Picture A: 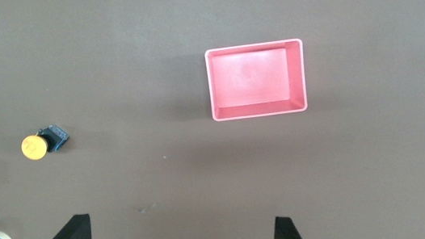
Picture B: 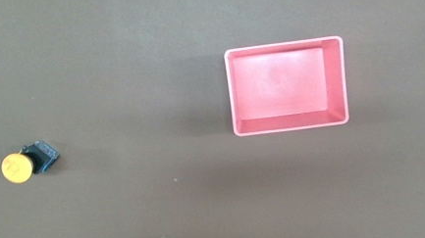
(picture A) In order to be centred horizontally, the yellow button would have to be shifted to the right.
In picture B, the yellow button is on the left.
